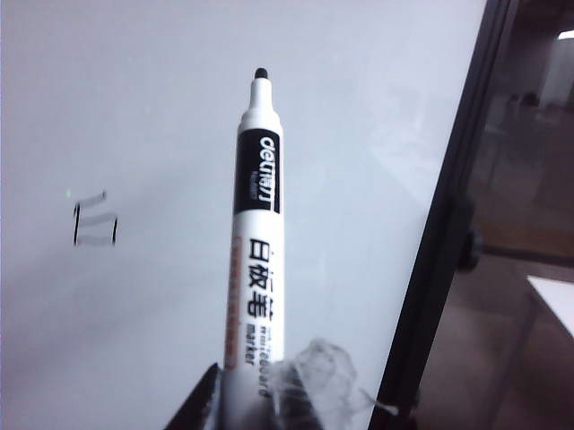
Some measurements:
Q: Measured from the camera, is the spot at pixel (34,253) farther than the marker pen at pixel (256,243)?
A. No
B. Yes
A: B
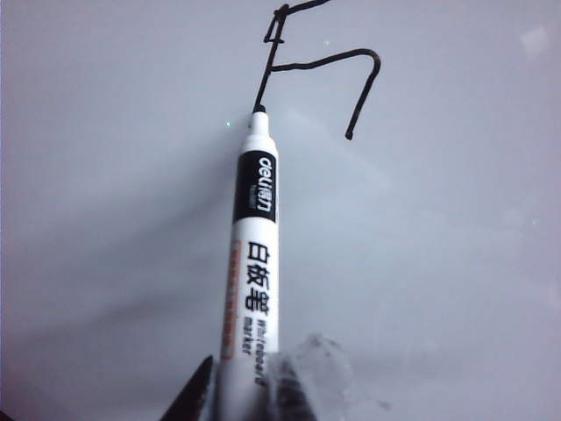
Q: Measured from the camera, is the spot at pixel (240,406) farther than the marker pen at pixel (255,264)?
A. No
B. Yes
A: A
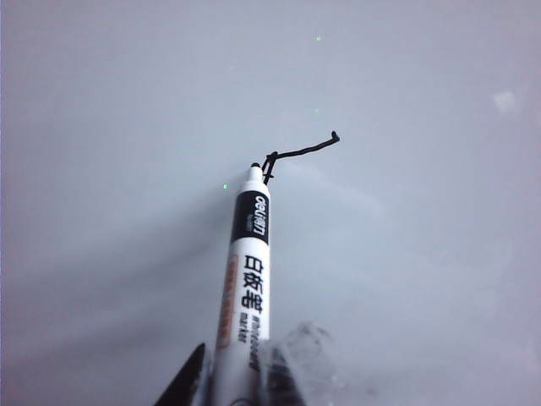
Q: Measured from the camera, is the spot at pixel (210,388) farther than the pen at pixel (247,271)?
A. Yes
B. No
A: B
